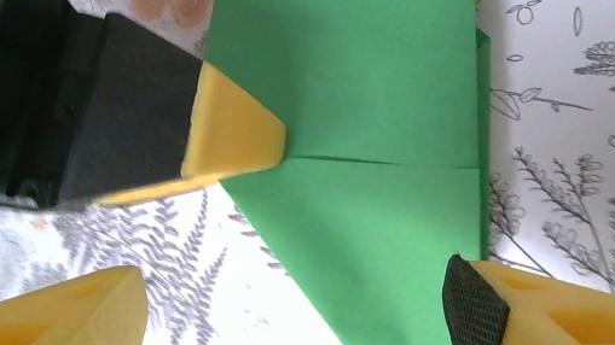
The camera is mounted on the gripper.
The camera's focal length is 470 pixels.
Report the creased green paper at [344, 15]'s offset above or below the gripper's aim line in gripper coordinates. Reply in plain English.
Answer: The up/down move of the end effector in its own frame that lines it up with the creased green paper at [344, 15] is 0.029 metres up.
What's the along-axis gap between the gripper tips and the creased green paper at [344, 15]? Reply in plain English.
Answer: Measured along the approach axis, the fingertips are short of the creased green paper at [344, 15] by 0.102 metres.
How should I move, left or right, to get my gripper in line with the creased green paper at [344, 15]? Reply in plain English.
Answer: Horizontally, the creased green paper at [344, 15] is offset from the gripper to the right.
